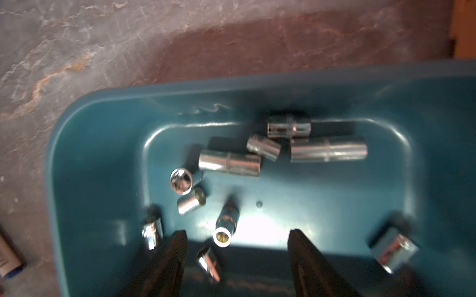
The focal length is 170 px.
Question: After spinning the image a half circle, would the shallow teal plastic storage box at (126, 134) lie left or right of centre?
Answer: Right

Question: If we cropped this photo down to only its left half, would the part of the shallow teal plastic storage box at (126, 134) still be in it?
Answer: Yes

Question: Would taping a card over the right half of the image leave the long chrome socket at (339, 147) mostly uncovered?
Answer: No

